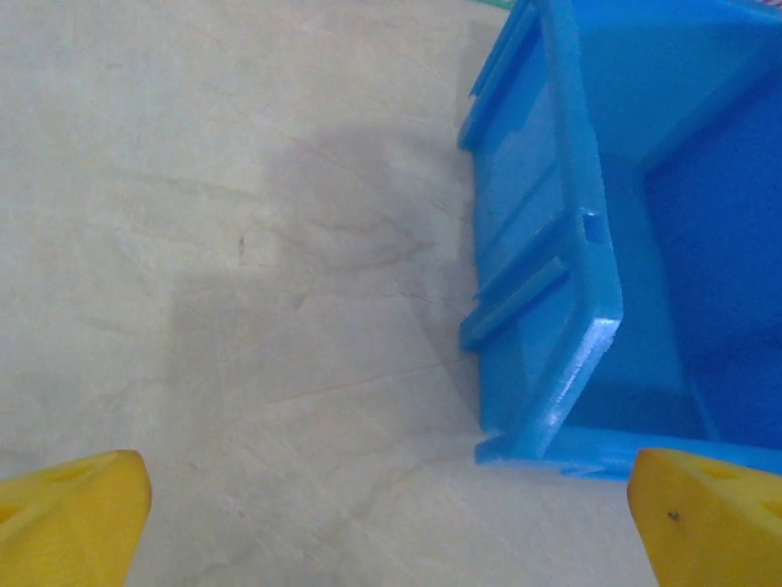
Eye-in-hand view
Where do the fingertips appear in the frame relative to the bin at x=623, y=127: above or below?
Below
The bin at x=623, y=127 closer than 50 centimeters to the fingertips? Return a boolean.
True
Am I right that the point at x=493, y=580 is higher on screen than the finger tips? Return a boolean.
False
